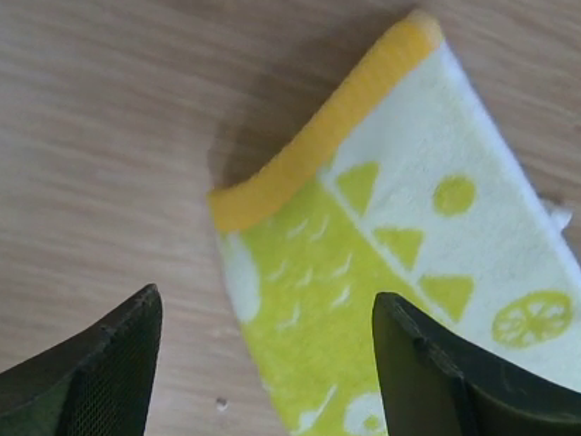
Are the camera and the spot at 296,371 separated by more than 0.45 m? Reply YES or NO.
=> NO
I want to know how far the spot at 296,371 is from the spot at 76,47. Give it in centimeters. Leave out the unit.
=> 14.9
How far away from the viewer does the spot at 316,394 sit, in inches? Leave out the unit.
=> 9.4
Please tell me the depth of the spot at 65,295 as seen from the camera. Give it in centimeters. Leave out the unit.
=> 20.9
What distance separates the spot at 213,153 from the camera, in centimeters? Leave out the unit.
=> 18.8
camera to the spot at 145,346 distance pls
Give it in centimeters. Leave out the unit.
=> 12.6
